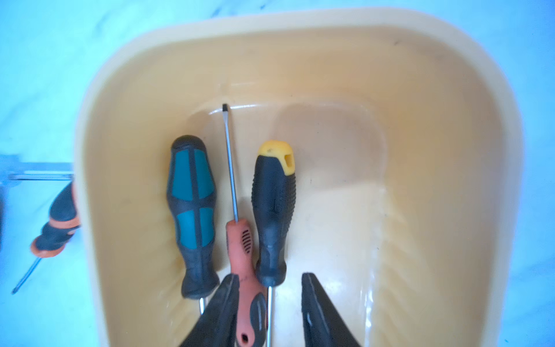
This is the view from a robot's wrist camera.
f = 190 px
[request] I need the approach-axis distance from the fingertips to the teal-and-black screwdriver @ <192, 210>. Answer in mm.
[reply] I'd say 33 mm.
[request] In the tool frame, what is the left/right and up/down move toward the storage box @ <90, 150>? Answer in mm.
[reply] Go 79 mm left and 59 mm up.
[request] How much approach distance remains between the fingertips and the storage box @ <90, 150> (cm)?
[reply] Approx. 1.6 cm.
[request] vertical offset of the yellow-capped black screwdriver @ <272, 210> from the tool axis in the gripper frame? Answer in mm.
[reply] Move the gripper 22 mm up.
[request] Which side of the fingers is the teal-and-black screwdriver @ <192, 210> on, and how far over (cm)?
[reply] Approximately 4.8 cm left.
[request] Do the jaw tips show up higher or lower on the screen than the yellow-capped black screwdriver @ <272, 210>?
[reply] In the photo, the jaw tips appear lower than the yellow-capped black screwdriver @ <272, 210>.
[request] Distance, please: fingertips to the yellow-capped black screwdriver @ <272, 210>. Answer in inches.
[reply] Close to 1.4 in.
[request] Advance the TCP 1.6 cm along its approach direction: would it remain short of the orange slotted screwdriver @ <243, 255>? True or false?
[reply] true
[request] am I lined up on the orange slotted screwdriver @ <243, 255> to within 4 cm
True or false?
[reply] true
